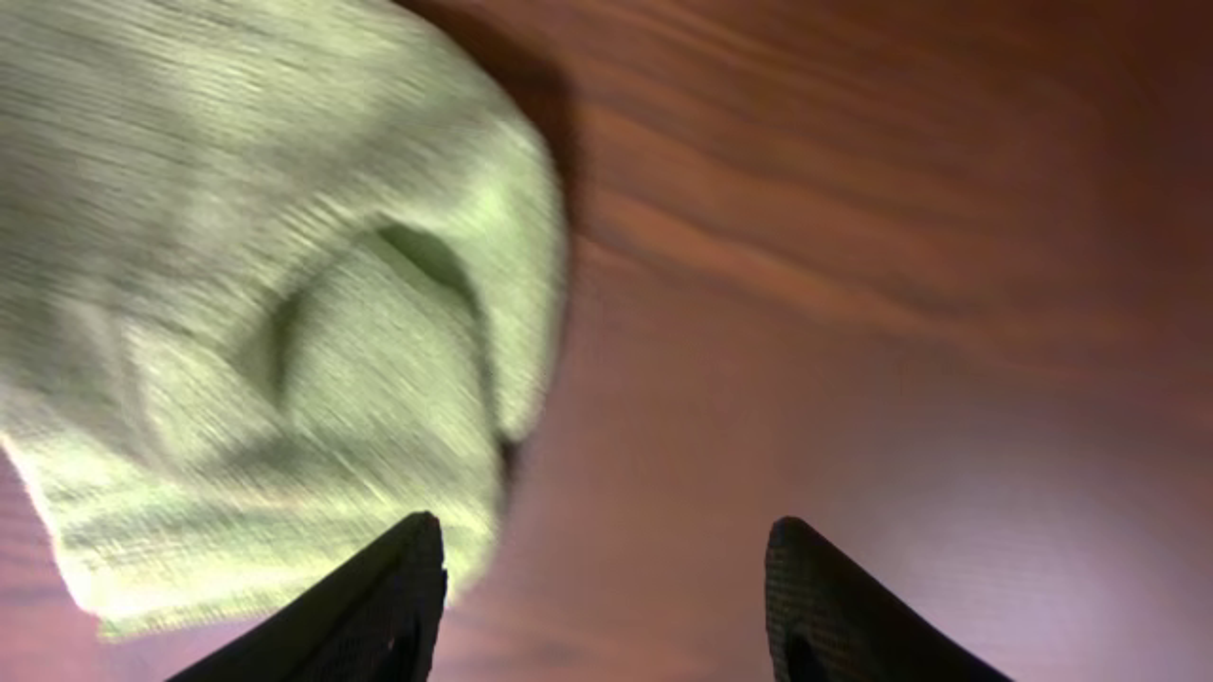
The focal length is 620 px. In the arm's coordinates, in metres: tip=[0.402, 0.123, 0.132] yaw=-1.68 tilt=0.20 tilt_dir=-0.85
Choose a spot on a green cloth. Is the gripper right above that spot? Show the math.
Green cloth: pixel (285, 243)
Where the gripper would land: (552, 335)
Gap right in the image: about -0.085 m
Gap up in the image: about 0.035 m
Image right, in the arm's axes = (cos(yaw), sin(yaw)) = (cos(-1.68), sin(-1.68)) = (-0.109, -0.994)
Image up, in the arm's axes = (-sin(yaw), cos(yaw)) = (0.994, -0.109)
Move = gap right * image right + gap up * image up = -0.085 * (-0.109, -0.994) + 0.035 * (0.994, -0.109) = (0.044, 0.081) m
New position = tip + move = (0.402, 0.123) + (0.044, 0.081) = (0.446, 0.204) m
Length of the move = sqrt(0.044^2 + 0.081^2) = 0.092 m
Lined up (within 0.02 m)? 0.092 >= 0.02, so no
